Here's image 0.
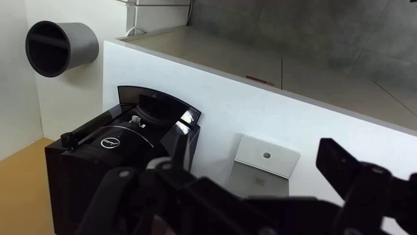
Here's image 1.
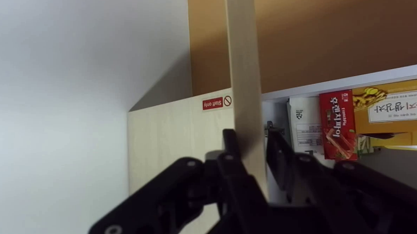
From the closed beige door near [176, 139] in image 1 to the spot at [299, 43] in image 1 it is 49 cm.
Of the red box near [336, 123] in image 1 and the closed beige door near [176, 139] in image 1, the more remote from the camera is the closed beige door.
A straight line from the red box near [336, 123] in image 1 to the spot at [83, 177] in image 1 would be 74 cm long.
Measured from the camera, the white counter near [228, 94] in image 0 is 70 cm away.
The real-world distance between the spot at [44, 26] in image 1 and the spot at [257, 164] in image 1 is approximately 85 cm.
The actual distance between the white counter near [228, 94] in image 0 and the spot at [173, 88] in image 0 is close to 17 cm.
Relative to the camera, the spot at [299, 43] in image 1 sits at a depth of 82 cm.
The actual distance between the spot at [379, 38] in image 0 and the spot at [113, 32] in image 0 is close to 133 cm.
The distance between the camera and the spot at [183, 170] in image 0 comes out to 11 cm.
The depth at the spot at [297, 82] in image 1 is 82 cm.
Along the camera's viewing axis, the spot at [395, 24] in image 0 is 125 cm out.
